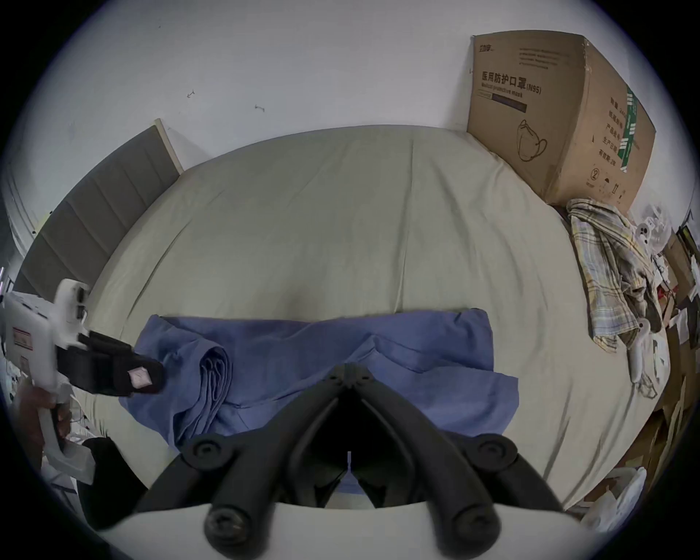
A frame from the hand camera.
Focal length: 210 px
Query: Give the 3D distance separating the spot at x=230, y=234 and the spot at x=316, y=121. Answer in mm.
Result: Approximately 710 millimetres
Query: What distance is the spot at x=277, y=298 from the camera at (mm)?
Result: Approximately 247 millimetres
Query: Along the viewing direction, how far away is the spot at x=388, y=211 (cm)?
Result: Approximately 32.7 centimetres
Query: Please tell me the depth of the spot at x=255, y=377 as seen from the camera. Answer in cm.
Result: Approximately 18.4 centimetres
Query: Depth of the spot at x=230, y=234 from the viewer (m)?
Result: Approximately 0.339 metres
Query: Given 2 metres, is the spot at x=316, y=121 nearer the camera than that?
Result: Yep
